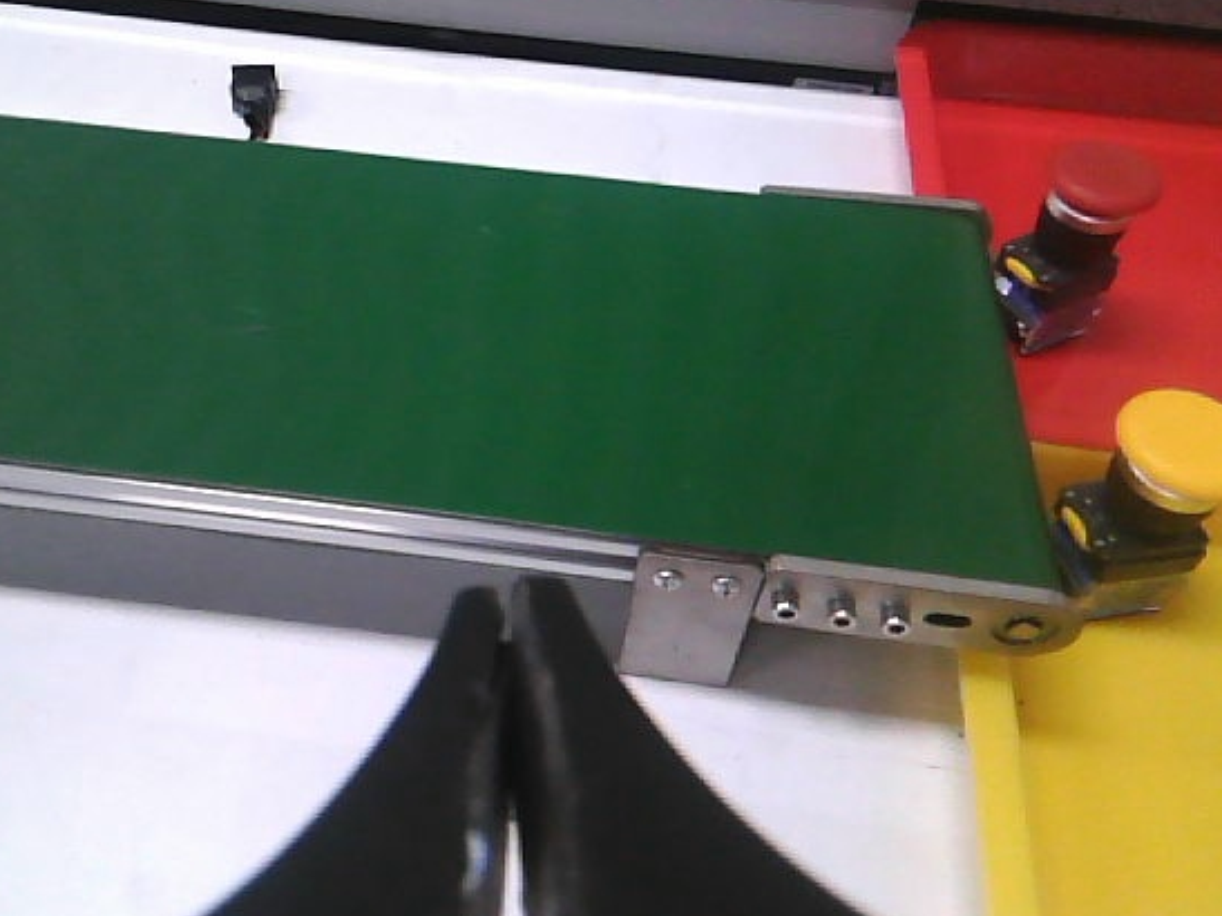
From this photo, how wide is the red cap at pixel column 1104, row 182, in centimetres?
Best guess: 3.5 centimetres.
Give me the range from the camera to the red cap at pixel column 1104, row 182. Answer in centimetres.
The camera is 37.6 centimetres from the red cap at pixel column 1104, row 182.
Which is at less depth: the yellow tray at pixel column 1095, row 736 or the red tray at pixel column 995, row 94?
That's the yellow tray.
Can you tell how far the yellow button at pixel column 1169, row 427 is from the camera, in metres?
The depth is 0.308 metres.
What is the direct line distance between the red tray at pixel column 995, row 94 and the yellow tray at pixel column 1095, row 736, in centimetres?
Best guess: 31.8 centimetres.
